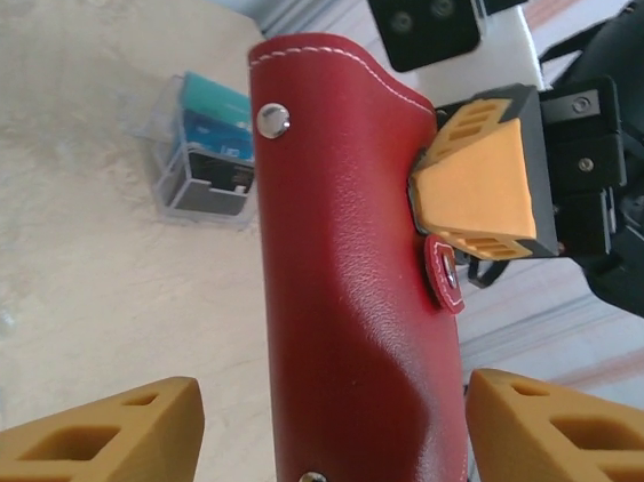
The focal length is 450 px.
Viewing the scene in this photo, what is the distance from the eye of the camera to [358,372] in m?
0.09

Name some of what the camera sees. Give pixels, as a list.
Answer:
- clear box (161, 128)

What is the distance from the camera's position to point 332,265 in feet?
0.31

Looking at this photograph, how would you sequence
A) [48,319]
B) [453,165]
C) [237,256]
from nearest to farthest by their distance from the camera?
1. [453,165]
2. [48,319]
3. [237,256]

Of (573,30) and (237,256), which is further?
(573,30)

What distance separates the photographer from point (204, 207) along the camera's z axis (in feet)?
1.36

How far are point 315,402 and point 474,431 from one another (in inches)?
1.30

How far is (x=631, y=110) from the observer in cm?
20.6

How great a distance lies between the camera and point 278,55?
0.311ft

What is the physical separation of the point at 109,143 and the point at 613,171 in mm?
370

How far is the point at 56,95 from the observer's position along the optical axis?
361 millimetres

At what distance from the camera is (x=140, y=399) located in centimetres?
8.1

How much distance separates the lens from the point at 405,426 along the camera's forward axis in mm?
96

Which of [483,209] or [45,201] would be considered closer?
[483,209]

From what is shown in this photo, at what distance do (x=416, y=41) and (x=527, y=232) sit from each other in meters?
0.10

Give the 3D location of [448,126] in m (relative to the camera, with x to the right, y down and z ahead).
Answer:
(0.042, -0.038, 0.144)

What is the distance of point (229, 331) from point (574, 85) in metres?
0.32

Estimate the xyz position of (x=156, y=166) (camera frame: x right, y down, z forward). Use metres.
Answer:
(-0.154, -0.070, 0.414)
